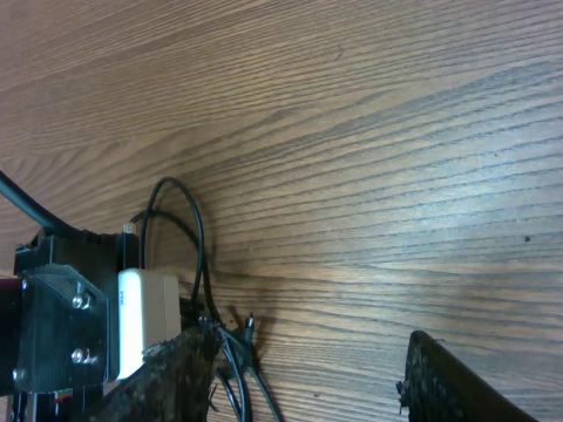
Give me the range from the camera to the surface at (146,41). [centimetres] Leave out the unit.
37
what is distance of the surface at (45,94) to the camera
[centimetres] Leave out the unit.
44
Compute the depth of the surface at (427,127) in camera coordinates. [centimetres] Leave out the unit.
24
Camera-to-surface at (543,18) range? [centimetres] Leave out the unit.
22
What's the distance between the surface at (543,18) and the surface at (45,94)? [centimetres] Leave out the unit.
47
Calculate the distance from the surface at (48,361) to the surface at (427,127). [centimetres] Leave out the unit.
24
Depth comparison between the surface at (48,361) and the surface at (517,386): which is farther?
surface at (517,386)
